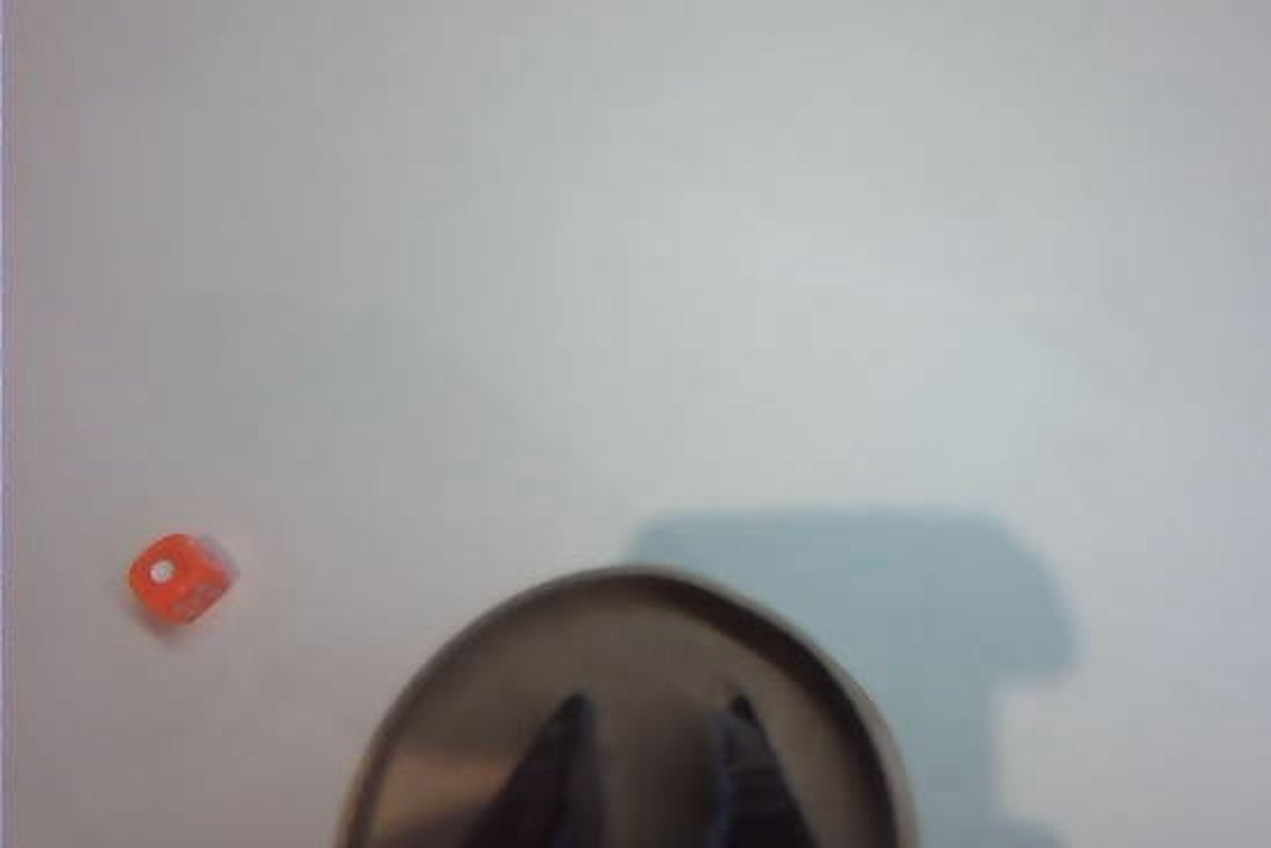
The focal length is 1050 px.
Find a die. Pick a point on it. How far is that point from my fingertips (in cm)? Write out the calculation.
Where the fingertips would meet: pixel (654, 699), depth ≈ 9.6 cm
Die: pixel (179, 583), depth ≈ 18.7 cm
Ahead = object depth − fingertip depth = 18.7 − 9.6 = 9.1 cm
Right of the fingertips ≈ -9.3 cm
Down from the fingertips ≈ 1.5 cm
Straight-line distance = √(ahead² + right² + down²) = √(9.1² + (-9.3)² + 1.5²) = 13.1 cm
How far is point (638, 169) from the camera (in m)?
0.236
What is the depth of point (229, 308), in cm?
22.3
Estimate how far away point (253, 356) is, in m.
0.218
